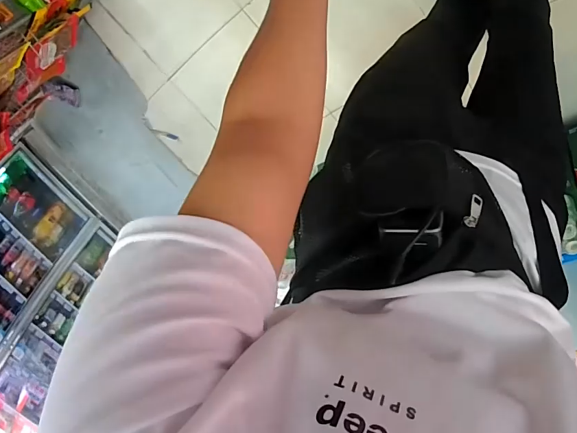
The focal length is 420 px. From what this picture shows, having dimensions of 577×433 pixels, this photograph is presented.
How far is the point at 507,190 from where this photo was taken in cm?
41.3

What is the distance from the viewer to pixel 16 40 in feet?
3.58

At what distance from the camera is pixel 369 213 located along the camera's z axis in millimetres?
351

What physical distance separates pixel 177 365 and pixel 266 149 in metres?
0.17

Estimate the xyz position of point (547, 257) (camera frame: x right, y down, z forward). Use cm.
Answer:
(27.0, 4.5, 37.9)

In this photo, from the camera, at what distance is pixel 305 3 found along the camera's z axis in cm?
38.5

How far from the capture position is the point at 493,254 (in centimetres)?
34.5

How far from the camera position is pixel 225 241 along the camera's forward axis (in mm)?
246

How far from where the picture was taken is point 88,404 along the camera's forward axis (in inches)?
6.03

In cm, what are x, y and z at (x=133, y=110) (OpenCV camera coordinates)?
(-72.8, -48.7, 183.8)

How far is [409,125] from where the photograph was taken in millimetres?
475

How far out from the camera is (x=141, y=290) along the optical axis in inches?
8.00

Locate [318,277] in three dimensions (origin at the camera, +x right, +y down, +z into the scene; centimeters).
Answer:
(3.0, 6.2, 42.5)
